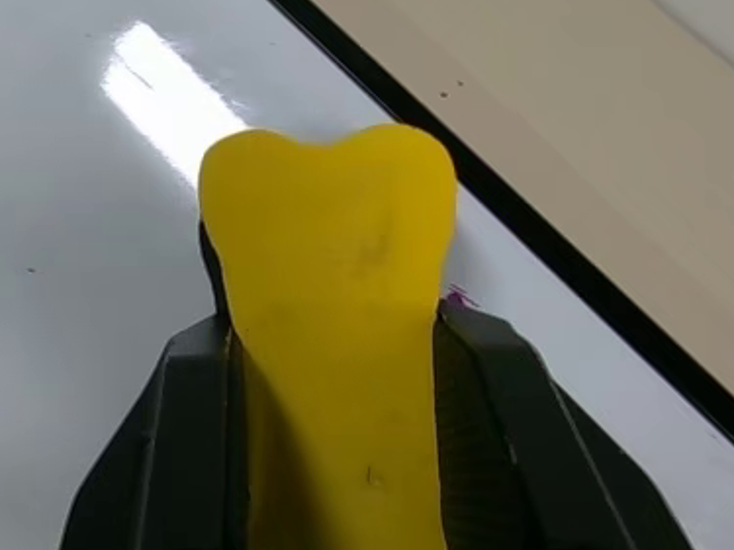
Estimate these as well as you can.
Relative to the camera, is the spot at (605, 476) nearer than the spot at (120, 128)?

yes

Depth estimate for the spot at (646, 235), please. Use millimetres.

The depth is 127 millimeters.

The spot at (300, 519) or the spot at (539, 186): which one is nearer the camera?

The spot at (300, 519) is in front.

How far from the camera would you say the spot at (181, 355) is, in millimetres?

I'd say 84 millimeters.

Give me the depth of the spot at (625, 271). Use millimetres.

Roughly 125 millimeters from the viewpoint.

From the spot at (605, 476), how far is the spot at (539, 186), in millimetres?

Approximately 66 millimeters.

